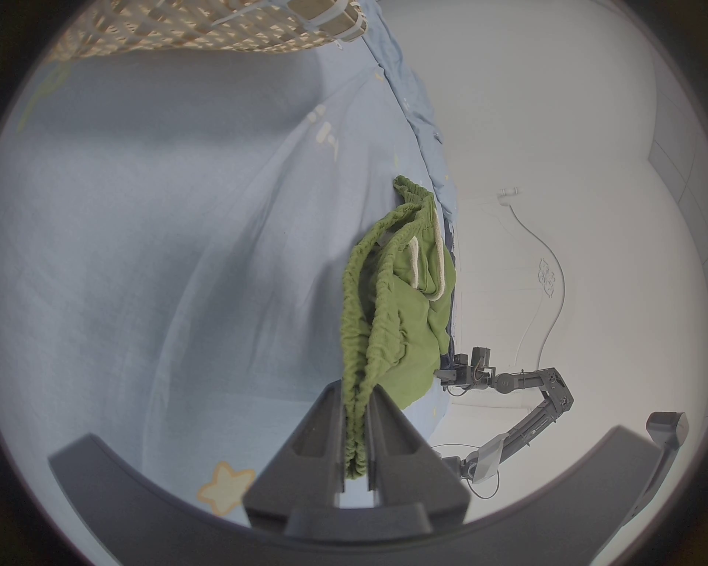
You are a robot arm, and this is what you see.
Estimate, in the real 3D scene, the distance from point (478, 273) to point (339, 213). Give it in mm. Leave out the unit.
Answer: 1136
Range to point (247, 265)? Give it in mm. Leave out the unit.
Answer: 87
i need the depth for point (478, 273)
Give it in mm. Leave out the unit.
Answer: 1007
Which one's nearer, point (488, 130) or point (255, 380)?
Answer: point (255, 380)
More than 60 mm between the camera and point (339, 213)? Answer yes or no.
Answer: Yes.
which one closer to camera, point (430, 159) or point (226, 230)?
Answer: point (226, 230)
